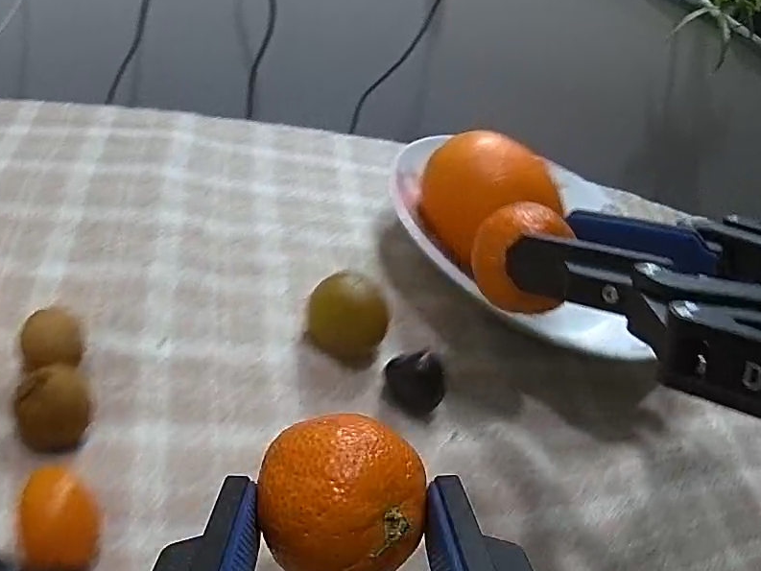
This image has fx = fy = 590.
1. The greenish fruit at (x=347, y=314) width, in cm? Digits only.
3.4
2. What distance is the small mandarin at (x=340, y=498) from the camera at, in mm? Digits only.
104
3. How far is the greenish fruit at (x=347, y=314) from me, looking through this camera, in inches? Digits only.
8.8
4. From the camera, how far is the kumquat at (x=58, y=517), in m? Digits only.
0.138
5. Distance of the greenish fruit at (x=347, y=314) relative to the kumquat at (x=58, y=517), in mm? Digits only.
128
